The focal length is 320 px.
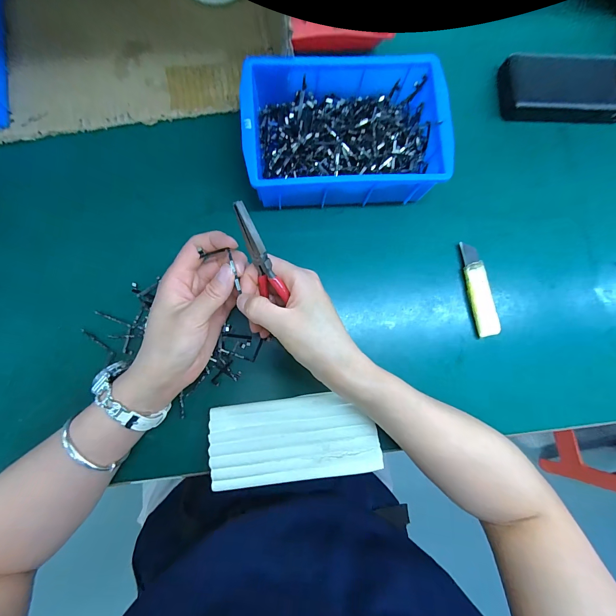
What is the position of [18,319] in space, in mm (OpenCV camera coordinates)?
(-359, 14, 391)

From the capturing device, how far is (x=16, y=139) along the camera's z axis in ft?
1.143

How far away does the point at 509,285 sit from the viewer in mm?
361

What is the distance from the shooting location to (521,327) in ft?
1.166

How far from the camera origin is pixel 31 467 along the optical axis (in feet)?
0.884

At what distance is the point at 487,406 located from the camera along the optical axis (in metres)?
0.338

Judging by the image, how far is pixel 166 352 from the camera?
25.1 cm

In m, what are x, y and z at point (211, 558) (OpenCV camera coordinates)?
(-0.074, 0.192, 0.241)

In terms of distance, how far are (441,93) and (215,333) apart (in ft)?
1.067

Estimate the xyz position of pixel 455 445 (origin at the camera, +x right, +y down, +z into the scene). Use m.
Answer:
(0.129, 0.120, 0.274)

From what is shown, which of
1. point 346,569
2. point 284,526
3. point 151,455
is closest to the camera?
point 346,569

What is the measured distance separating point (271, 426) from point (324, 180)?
25.3 centimetres

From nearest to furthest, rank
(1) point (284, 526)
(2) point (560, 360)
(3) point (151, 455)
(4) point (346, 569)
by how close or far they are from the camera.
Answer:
(4) point (346, 569) < (1) point (284, 526) < (3) point (151, 455) < (2) point (560, 360)

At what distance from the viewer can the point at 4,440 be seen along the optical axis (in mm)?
385

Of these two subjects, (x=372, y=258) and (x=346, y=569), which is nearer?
(x=346, y=569)

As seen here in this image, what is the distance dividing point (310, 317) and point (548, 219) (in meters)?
0.326

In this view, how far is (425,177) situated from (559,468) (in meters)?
1.221

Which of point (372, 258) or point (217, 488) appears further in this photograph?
point (372, 258)

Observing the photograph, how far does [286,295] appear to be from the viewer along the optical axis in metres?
0.263

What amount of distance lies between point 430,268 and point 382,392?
171mm

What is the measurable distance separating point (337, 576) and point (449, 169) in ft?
1.185

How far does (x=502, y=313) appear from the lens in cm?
35.5

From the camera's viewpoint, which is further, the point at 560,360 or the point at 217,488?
the point at 560,360
